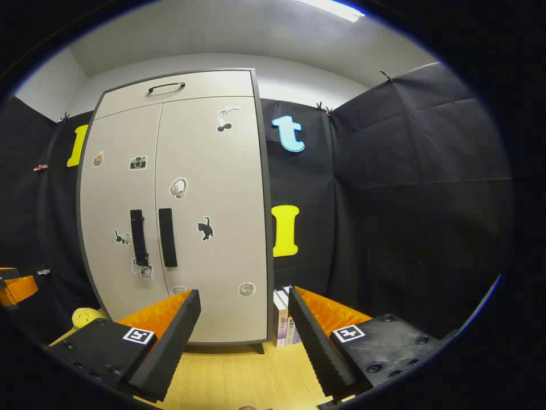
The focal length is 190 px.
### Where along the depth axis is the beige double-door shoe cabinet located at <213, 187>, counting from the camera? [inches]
Depth: 15.5 inches.

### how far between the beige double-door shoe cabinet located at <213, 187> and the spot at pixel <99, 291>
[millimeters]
510 millimeters or so.

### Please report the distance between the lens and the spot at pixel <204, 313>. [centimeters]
The depth is 38.3 centimeters.

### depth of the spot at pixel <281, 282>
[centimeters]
105.0 centimeters from the camera.

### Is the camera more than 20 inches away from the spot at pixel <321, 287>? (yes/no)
yes

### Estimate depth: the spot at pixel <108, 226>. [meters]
It's roughly 0.315 meters from the lens.

